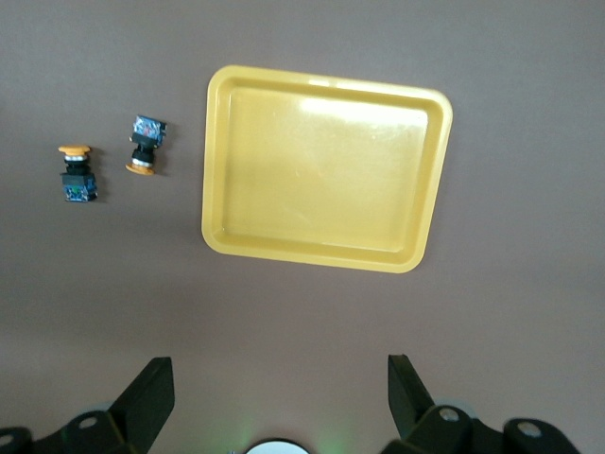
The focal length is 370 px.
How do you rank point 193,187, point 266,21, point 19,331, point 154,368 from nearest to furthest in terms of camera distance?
point 154,368
point 266,21
point 193,187
point 19,331

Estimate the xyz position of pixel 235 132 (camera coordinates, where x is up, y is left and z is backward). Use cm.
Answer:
(13.9, 10.0, -53.2)

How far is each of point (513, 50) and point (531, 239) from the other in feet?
0.904

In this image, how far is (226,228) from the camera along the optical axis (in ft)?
1.872

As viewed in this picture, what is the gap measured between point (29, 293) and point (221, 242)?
1.143 ft

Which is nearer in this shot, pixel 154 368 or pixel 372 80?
pixel 154 368

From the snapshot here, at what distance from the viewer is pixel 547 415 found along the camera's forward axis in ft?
2.111

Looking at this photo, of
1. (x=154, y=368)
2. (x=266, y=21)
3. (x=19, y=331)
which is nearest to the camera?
(x=154, y=368)

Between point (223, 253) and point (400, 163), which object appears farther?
point (223, 253)

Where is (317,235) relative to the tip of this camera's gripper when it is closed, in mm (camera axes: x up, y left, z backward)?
(50, -30, -406)

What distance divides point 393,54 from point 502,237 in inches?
12.52

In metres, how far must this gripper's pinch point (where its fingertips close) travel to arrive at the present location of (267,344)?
0.477

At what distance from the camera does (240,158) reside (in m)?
0.542

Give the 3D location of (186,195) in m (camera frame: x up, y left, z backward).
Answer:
(0.051, 0.180, -0.556)

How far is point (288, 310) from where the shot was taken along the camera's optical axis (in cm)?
60.1

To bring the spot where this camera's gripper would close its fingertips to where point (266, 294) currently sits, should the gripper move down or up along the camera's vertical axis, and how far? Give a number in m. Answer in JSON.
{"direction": "down", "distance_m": 0.047}

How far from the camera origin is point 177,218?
56.6 cm

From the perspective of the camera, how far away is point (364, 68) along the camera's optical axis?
50.3 cm

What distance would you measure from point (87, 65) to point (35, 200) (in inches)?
8.78

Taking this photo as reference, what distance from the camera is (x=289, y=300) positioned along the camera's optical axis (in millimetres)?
596

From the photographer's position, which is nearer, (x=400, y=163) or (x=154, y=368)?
(x=154, y=368)

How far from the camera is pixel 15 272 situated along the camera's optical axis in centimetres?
59.5

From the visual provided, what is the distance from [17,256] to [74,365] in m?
0.211

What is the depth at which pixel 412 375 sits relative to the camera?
0.129 meters

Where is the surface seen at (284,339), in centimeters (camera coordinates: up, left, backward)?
(-18.6, 3.5, -61.5)

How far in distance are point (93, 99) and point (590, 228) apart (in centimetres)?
76.4

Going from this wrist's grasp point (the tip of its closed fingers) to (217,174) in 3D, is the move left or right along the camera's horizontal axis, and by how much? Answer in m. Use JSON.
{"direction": "left", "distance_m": 0.115}
